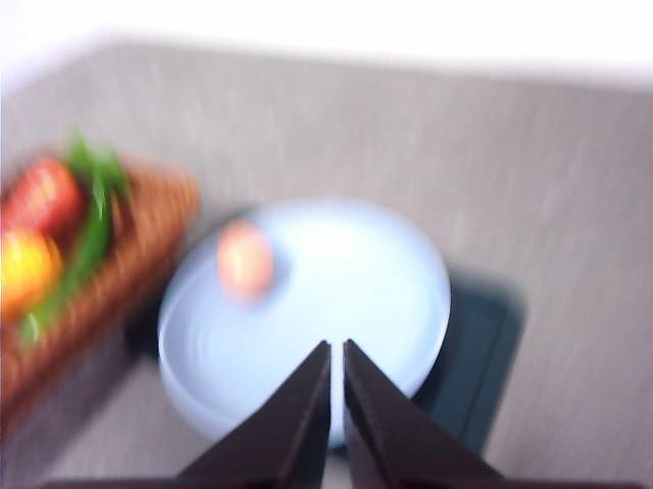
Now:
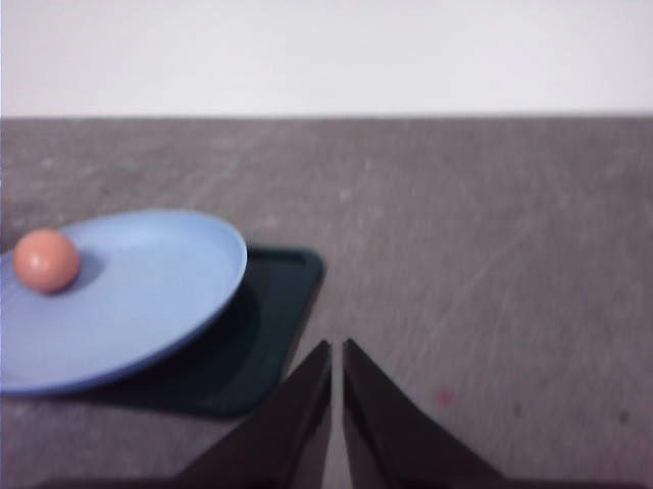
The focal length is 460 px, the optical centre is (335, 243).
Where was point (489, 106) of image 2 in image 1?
out of view
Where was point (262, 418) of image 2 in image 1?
on the gripper
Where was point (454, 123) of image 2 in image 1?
out of view
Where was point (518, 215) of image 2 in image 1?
out of view
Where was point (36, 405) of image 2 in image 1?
hidden
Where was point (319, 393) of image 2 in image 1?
on the gripper
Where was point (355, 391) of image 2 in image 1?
on the gripper
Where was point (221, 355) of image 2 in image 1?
hidden
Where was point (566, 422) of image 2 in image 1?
out of view
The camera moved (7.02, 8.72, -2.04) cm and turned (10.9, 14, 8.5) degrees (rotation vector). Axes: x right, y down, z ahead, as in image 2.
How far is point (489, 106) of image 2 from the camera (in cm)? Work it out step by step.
Match in image 1: out of view, so can't triangulate
Depth by eye ≈ 66.4 cm
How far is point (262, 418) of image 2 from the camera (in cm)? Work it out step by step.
Match in image 1: it moves with the camera, so can't triangulate
Depth by eye ≈ 8.2 cm
